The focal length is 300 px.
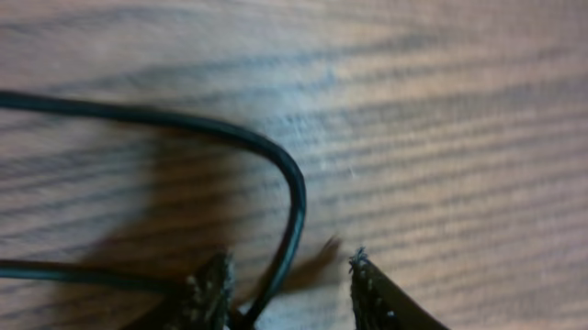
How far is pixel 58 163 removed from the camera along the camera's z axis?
0.086 m

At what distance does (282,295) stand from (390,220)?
48 millimetres

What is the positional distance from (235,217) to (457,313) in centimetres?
10.0

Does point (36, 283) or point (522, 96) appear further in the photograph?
point (522, 96)

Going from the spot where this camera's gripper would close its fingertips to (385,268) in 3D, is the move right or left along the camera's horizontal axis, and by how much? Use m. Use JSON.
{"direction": "right", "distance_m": 0.035}

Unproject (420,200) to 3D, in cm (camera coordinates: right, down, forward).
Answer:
(4.9, 1.4, 11.6)

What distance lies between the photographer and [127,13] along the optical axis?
0.089 metres

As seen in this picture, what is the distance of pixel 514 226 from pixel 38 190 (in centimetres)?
17.5

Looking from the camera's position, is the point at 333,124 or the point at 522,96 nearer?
the point at 333,124

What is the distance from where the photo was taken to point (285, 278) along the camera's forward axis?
0.103m

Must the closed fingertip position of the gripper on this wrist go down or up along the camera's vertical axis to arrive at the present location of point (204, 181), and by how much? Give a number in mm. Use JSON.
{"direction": "up", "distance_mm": 29}

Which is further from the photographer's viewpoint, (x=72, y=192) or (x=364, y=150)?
(x=364, y=150)

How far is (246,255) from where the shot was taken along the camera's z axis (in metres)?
0.100

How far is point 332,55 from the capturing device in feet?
0.346

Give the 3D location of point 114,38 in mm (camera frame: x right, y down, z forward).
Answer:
(-54, -38, 89)

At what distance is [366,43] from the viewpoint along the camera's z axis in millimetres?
109

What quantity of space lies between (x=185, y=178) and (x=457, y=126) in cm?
10.5

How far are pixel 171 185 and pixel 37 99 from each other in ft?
0.143

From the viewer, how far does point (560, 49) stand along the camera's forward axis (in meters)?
0.132

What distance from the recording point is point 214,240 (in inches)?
3.83

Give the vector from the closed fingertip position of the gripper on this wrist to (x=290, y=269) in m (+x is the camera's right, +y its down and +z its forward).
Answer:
(-0.001, 0.002, 0.009)

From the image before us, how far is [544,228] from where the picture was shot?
133 mm

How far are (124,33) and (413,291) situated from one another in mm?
136

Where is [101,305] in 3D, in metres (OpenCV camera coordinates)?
(-0.059, 0.043, 0.089)

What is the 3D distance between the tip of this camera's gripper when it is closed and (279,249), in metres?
0.010
